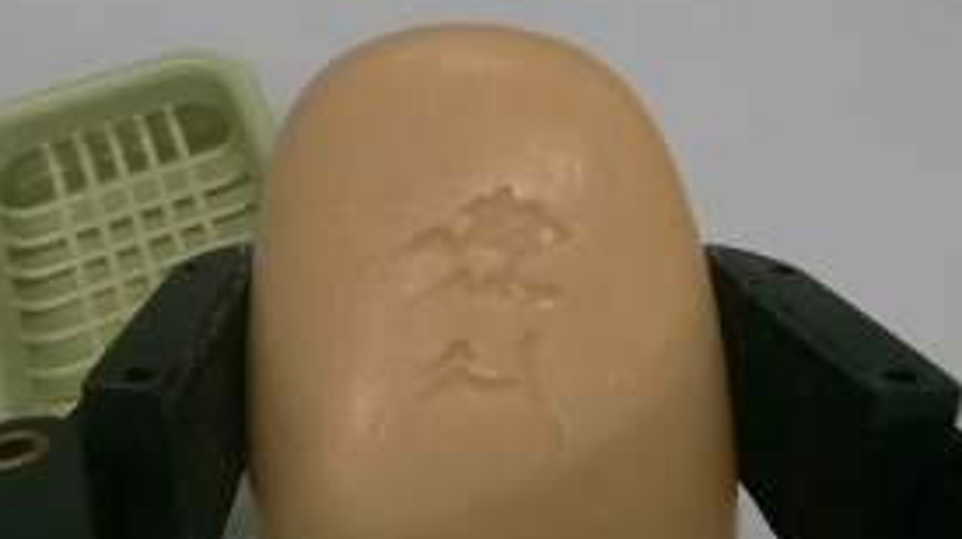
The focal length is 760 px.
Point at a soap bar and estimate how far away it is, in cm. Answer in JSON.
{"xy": [487, 397], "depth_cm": 7.5}
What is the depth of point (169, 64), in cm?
21.0
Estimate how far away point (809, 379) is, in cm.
7.4
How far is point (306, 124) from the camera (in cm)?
9.2
